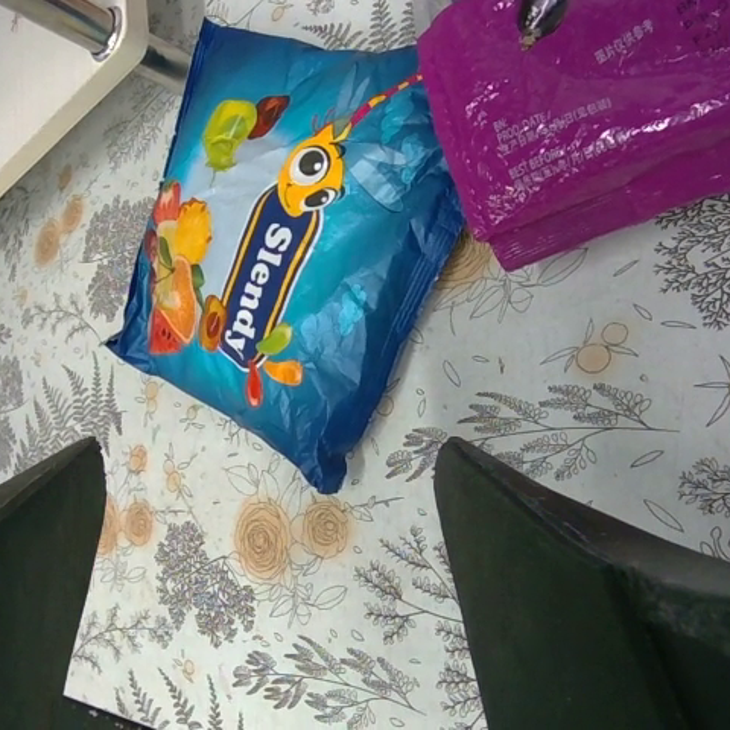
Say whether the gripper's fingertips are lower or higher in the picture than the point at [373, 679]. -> Higher.
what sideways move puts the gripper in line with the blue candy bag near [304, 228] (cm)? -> 1.5 cm to the right.
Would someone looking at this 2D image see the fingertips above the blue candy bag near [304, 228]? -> No.
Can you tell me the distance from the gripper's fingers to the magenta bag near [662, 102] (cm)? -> ~13.7 cm.
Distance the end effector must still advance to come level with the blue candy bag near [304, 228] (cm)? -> ~14.8 cm.
